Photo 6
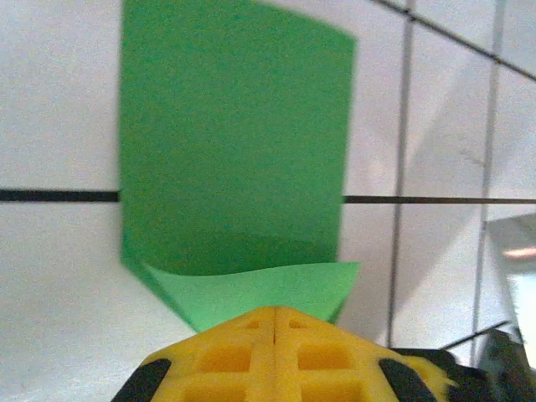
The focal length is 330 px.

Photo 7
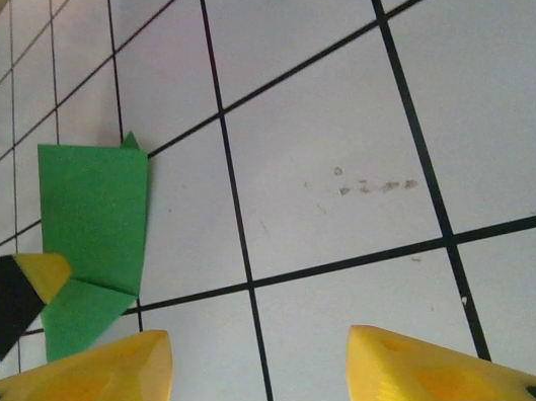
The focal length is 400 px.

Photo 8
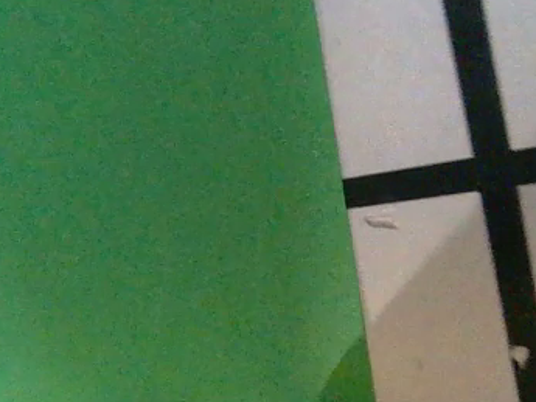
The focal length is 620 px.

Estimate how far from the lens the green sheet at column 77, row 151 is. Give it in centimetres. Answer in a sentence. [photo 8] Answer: The camera's distance to the green sheet at column 77, row 151 comes out to 9.7 cm.
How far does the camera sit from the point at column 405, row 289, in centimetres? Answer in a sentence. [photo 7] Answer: The point at column 405, row 289 appears at a camera distance of 16.2 cm.
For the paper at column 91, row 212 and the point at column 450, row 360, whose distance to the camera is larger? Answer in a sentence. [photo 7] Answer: Between the paper at column 91, row 212 and the point at column 450, row 360, the object deeper in the scene is the paper at column 91, row 212.
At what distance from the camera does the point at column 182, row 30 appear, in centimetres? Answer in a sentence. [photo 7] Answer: The distance between the lens and the point at column 182, row 30 is 26.3 cm.
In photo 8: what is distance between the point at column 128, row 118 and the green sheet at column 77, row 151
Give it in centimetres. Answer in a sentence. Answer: The segment joining the point at column 128, row 118 and the green sheet at column 77, row 151 has a length of 1.2 cm.
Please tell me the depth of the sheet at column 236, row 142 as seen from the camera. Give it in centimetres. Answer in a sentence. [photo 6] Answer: The sheet at column 236, row 142 appears at a camera distance of 12.7 cm.
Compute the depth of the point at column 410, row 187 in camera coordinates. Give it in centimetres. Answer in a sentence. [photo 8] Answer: As far as I can tell, the point at column 410, row 187 is 7.7 cm from the camera.
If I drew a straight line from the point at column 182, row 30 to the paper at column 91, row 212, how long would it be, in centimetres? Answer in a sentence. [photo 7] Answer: The actual distance between the point at column 182, row 30 and the paper at column 91, row 212 is close to 14.1 cm.
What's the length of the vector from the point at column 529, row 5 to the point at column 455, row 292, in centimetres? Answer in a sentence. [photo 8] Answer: Going straight from the point at column 529, row 5 to the point at column 455, row 292 covers 3.3 cm.
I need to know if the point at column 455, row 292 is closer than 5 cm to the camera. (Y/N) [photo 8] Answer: N
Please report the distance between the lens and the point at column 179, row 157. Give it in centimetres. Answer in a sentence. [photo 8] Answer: The estimated depth of the point at column 179, row 157 from the camera is 8.8 cm.
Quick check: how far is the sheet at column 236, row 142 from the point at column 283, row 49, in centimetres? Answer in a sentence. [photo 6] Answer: The distance from the sheet at column 236, row 142 to the point at column 283, row 49 is 4.5 cm.
